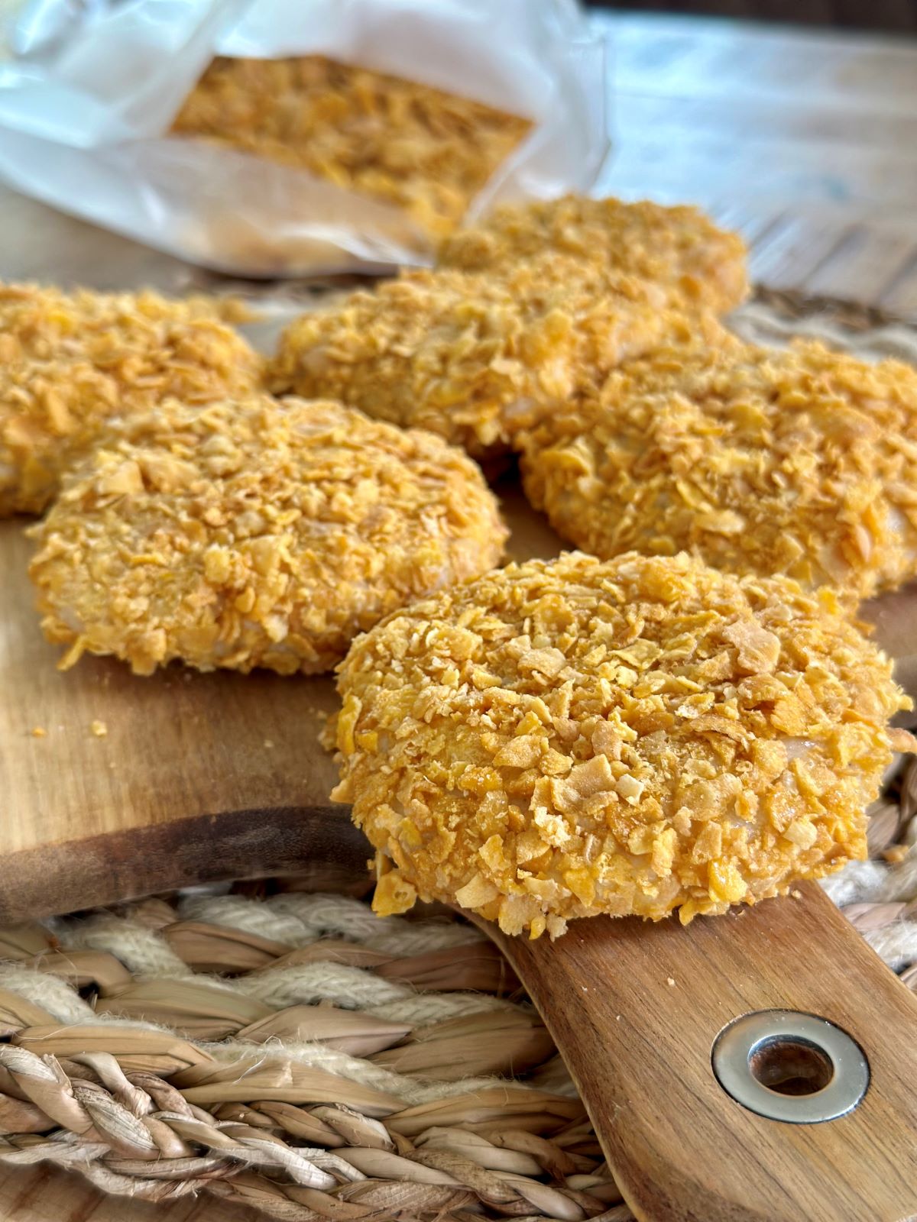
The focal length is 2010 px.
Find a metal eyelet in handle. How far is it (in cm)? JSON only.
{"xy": [790, 1066], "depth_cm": 30.6}
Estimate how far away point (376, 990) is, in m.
0.335
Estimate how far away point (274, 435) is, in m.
0.387
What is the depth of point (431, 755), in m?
0.322
